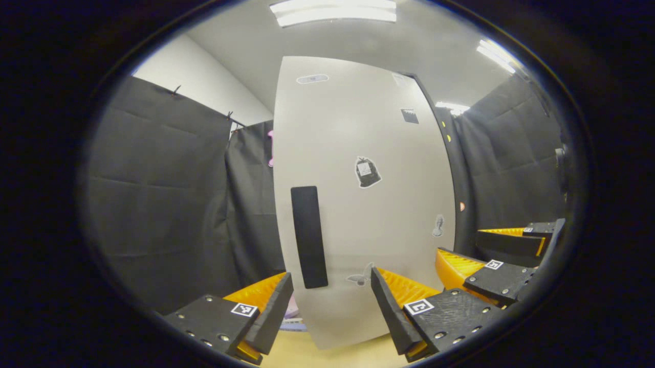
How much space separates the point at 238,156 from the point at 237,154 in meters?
0.028

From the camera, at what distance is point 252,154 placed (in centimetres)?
107.1

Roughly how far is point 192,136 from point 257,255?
1.023 meters

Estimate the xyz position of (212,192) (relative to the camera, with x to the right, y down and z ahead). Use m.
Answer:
(-0.780, 0.050, 0.921)

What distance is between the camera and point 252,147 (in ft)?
3.550

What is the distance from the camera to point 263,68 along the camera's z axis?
146.1cm

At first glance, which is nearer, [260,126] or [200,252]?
[200,252]

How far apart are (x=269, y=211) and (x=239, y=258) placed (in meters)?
0.468

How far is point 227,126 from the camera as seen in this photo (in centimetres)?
114.5

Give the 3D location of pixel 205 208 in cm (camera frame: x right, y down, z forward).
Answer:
(-78.3, 16.1, 84.6)

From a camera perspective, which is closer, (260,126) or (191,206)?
(191,206)

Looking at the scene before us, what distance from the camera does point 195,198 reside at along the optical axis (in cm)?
78.3

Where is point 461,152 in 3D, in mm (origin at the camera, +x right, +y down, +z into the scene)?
(955, -277, 849)

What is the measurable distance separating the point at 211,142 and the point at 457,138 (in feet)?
6.015

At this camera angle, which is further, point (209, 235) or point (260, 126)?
point (260, 126)

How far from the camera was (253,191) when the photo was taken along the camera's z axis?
102.0 cm

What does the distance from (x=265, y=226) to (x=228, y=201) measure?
1.174ft

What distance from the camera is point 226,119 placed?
3.722 ft

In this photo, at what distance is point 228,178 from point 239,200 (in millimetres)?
217

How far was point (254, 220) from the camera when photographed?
3.205 feet

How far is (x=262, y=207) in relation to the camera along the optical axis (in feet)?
3.260
